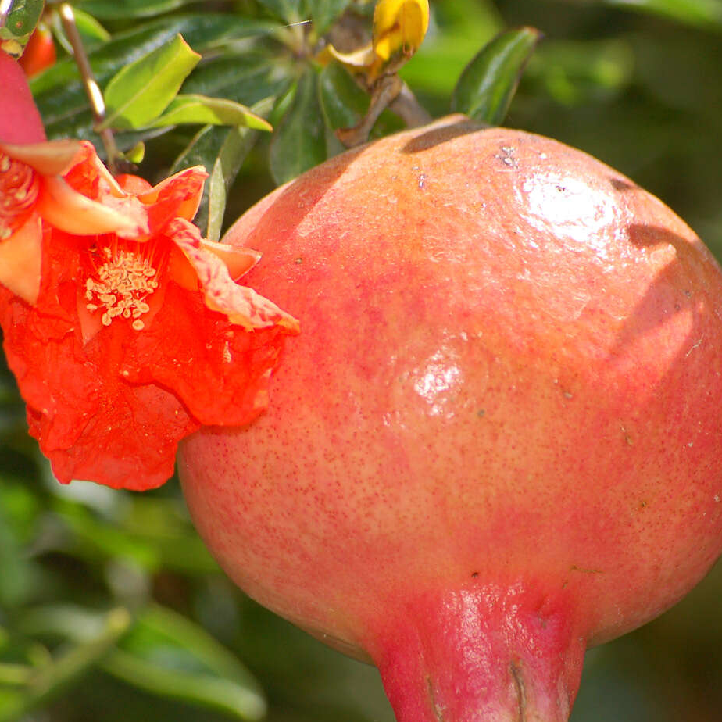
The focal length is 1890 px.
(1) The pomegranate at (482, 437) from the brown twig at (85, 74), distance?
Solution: 0.070 m
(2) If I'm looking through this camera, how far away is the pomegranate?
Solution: 0.203 m
